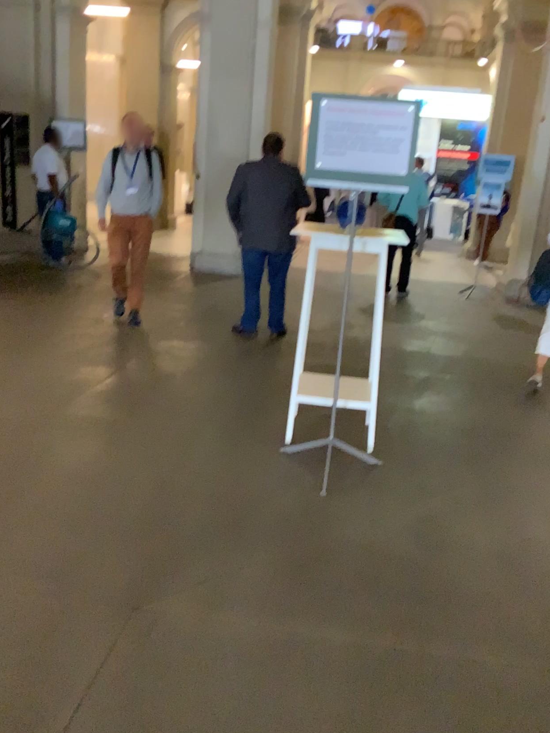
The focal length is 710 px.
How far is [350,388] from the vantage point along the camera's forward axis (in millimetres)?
4120

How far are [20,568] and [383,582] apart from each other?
1339 millimetres

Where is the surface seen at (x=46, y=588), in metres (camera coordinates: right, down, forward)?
(-0.79, 0.78, 2.48)

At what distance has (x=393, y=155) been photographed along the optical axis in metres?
3.19

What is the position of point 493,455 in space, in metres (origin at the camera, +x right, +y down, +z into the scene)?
(1.24, 0.50, 3.97)

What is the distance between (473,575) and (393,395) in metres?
2.22

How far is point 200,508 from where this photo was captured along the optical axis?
3.12 m

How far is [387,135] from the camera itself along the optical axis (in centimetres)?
318

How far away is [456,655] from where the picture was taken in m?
2.28

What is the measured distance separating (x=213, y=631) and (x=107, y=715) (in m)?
0.46

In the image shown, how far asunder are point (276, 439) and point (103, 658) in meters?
1.95

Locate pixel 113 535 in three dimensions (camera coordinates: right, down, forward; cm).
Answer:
(-65, 68, 285)

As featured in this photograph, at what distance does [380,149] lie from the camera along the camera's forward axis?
10.5ft

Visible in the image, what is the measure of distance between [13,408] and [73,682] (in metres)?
2.30

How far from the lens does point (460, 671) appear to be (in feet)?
7.24

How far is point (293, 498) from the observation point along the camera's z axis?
328 cm

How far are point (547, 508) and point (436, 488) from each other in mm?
527

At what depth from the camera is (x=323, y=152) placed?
10.6 feet
